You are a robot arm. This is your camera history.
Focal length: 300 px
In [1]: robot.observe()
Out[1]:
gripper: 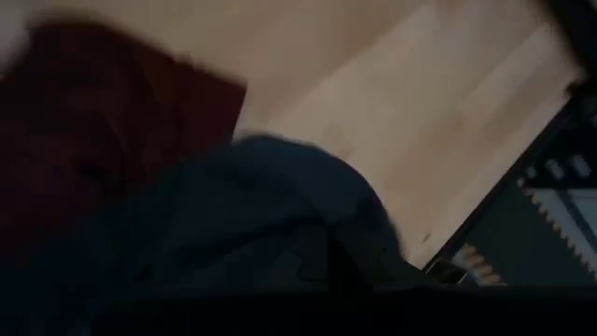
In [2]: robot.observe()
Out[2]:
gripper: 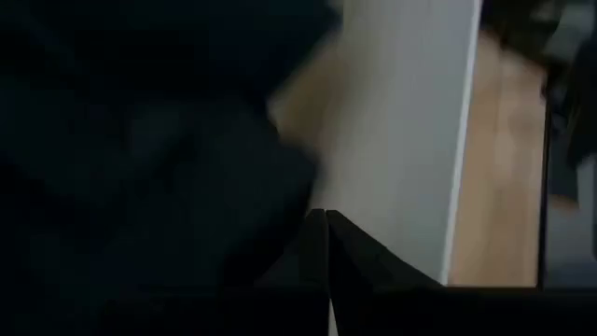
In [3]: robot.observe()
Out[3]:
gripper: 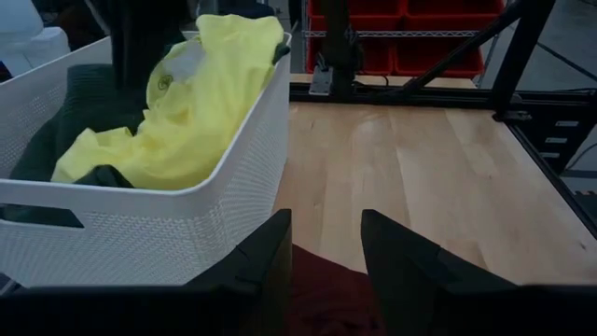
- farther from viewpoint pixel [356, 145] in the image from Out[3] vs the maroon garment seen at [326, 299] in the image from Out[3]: pixel [356, 145] in the image from Out[3]
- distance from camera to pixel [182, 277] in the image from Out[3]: 10 inches
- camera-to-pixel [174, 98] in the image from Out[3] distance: 12 inches
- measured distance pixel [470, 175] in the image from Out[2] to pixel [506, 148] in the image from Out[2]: 3 inches
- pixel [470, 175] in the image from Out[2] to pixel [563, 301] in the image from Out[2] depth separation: 15 inches
